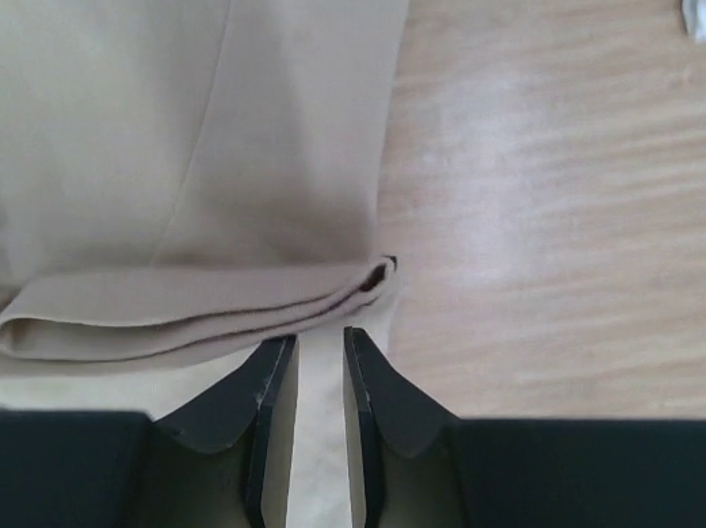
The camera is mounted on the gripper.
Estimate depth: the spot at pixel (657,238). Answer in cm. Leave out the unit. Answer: 18.2
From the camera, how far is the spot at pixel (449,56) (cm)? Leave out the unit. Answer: 15.6
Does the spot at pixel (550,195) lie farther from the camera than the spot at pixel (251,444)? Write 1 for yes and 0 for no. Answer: 1
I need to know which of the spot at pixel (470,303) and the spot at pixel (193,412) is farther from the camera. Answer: spot at pixel (470,303)
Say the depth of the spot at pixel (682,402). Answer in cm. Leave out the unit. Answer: 21.1
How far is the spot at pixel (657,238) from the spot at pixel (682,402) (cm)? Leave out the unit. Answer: 7.4
